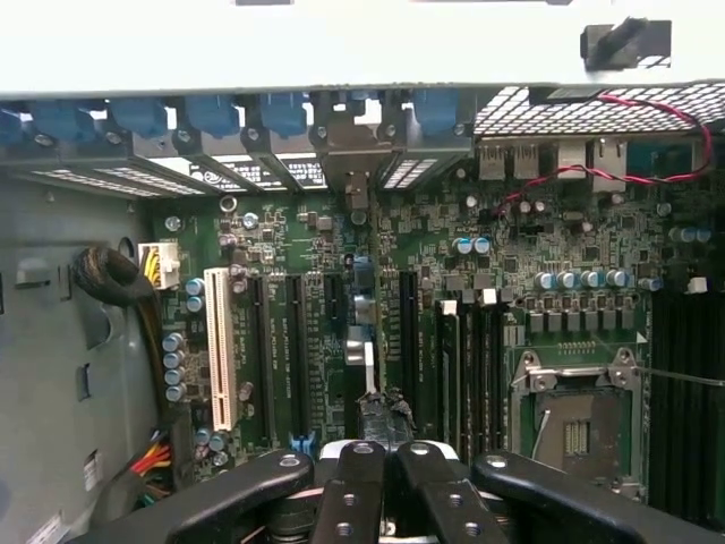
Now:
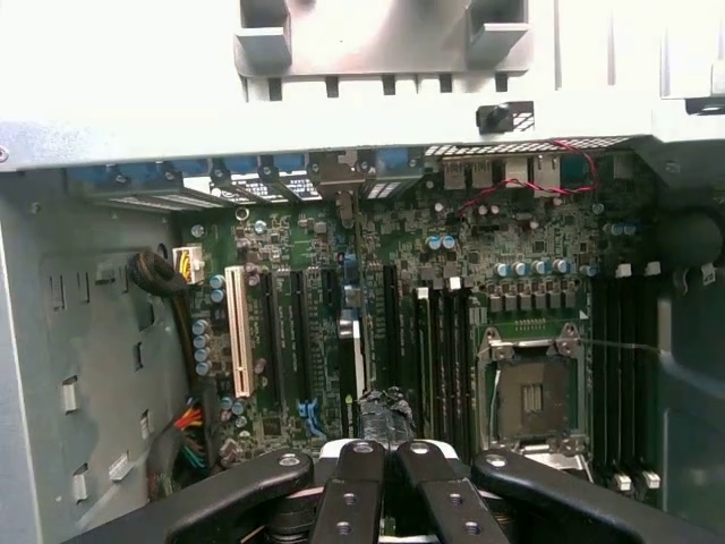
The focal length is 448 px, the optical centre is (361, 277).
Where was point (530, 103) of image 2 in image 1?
[667, 24]
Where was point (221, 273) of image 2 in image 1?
[200, 276]
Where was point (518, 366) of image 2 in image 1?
[561, 399]
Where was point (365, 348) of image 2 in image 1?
[379, 377]
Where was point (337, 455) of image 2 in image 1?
on the gripper
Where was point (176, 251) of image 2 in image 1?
[142, 247]
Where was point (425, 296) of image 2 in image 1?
[452, 311]
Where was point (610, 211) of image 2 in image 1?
[677, 213]
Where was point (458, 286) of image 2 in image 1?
[493, 299]
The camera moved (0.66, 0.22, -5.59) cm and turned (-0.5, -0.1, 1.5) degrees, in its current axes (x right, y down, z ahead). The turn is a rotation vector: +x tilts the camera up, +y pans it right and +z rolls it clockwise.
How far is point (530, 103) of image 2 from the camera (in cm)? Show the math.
In image 1: (667, 24)
Lens distortion: small
With the camera's turn undone = (667, 24) rotated by (0.5, 0.1, -1.5) degrees = (663, 11)
Parallax in x = 663 - 530 = 133 px
Pixels from centre = 663 - 361 = 302 px
Depth = (focal length * move right - pixels from centre * move ahead) / parallax = (448 * 0.66 - 302 * (-5.59)) / 133 = (295.68 - (-1688.18)) / 133 = 1983.86 / 133 = 14.9 cm
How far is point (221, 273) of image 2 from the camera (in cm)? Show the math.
In image 1: (200, 276)
Lens distortion: small
With the camera's turn undone = (200, 276) rotated by (0.5, 0.1, -1.5) degrees = (201, 276)
Parallax in x = 201 - 221 = -20 px
Pixels from centre = 201 - 361 = -160 px
Depth = (focal length * move right - pixels from centre * move ahead) / parallax = (448 * 0.66 - (-160) * (-5.59)) / (-20) = (295.68 - 894.4) / (-20) = -598.72 / (-20) = 29.9 cm
